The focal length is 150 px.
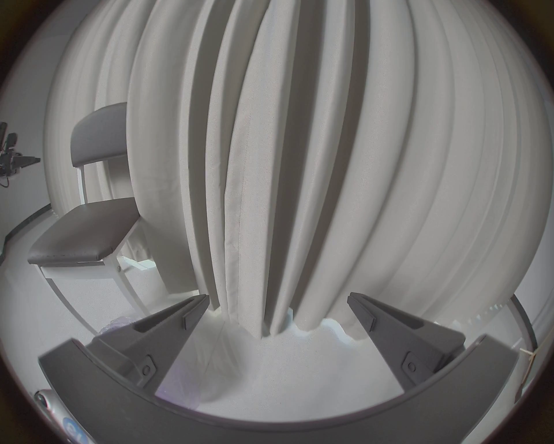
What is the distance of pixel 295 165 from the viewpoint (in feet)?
0.833

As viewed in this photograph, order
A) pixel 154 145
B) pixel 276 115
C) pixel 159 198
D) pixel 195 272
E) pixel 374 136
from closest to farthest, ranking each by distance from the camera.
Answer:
pixel 276 115 → pixel 374 136 → pixel 154 145 → pixel 159 198 → pixel 195 272

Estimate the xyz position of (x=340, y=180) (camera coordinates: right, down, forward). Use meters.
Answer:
(0.132, -0.087, 0.287)

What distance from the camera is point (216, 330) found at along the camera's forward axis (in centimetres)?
48.5

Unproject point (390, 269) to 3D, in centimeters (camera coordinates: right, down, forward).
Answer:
(29.8, 12.3, 32.3)

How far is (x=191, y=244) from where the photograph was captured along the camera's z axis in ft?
1.210

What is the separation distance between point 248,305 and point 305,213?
28.9cm

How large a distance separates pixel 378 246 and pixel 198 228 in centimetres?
45.3

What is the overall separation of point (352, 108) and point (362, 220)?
0.221 meters

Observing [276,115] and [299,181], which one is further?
[299,181]

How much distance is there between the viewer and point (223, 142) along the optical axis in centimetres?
23.0

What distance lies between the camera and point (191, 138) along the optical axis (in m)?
0.252

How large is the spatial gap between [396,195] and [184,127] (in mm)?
466

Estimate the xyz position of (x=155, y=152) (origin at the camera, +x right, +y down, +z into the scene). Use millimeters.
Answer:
(-328, -190, 311)

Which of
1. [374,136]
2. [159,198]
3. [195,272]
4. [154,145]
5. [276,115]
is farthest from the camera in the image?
[195,272]

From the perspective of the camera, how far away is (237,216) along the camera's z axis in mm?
284

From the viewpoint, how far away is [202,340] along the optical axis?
43.6 cm

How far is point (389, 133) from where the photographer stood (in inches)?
7.86

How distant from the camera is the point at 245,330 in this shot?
50.8 cm

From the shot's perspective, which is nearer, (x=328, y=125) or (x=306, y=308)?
(x=328, y=125)

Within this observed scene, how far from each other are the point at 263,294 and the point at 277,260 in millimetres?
82

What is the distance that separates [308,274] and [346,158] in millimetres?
310
